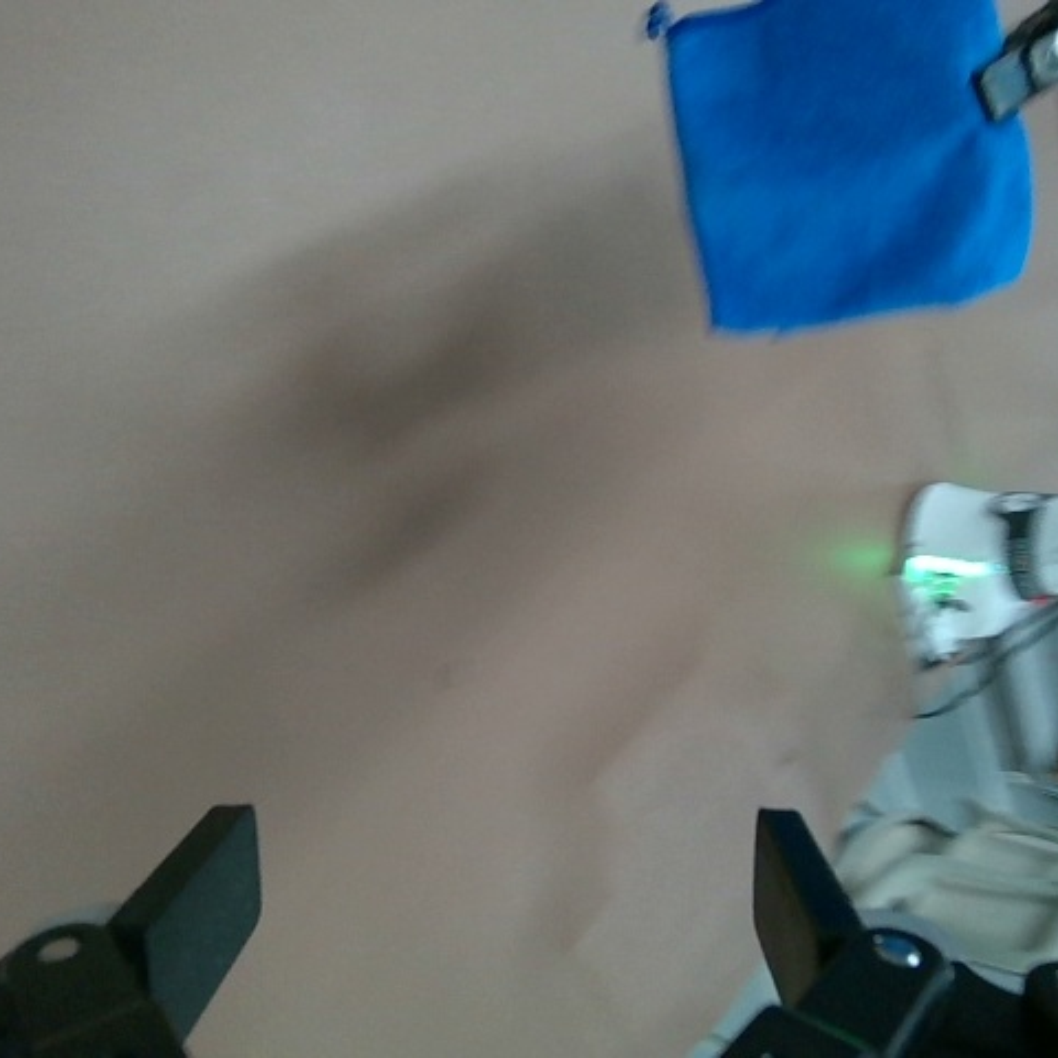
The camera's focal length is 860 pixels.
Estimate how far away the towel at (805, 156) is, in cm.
37.3
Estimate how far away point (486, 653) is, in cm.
65.9
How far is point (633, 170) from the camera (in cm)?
73.4
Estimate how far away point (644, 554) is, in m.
0.764
